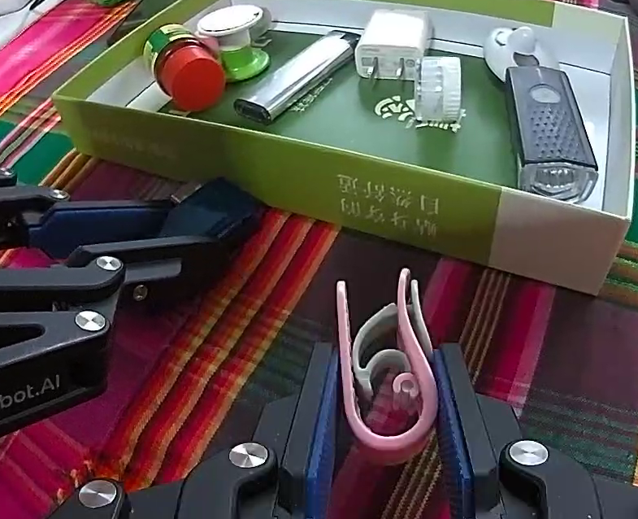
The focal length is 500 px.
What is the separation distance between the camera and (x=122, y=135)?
194mm

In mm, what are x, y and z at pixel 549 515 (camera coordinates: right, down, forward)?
(33, 39, 61)

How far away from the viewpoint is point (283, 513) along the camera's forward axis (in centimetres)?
7.4

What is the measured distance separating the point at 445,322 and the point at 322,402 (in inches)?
2.41

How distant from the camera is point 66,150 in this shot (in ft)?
0.78

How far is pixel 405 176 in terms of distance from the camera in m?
0.14

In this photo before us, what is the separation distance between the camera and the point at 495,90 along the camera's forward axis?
210 millimetres

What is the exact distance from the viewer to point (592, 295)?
14.0 centimetres

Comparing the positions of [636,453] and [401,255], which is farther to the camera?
[401,255]

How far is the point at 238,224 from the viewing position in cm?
16.3

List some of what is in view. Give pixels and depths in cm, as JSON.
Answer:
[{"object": "pink clip", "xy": [384, 379], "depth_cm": 11.9}]

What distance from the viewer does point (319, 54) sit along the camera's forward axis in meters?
0.23

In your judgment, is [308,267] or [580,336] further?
[308,267]

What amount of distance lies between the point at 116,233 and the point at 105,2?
0.31 metres

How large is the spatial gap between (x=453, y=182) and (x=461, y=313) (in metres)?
0.04

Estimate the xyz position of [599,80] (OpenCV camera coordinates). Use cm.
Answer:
(13.7, -8.8, 20.8)

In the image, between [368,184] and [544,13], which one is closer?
[368,184]

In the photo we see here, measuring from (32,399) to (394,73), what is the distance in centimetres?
20.1
